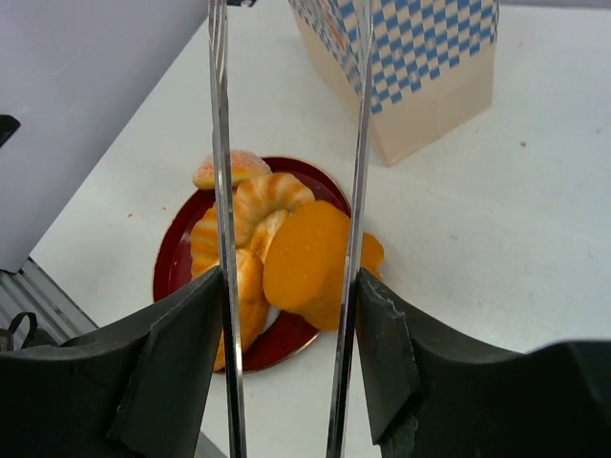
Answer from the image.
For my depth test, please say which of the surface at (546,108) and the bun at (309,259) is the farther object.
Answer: The surface at (546,108) is deeper.
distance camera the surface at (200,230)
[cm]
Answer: The depth is 50.4 cm.
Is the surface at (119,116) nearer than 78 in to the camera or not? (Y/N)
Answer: Y
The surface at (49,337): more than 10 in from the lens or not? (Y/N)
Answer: Y
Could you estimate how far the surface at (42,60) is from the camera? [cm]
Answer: I'd say 66.4 cm.
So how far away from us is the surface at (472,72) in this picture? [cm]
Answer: The surface at (472,72) sits about 40.9 cm away.
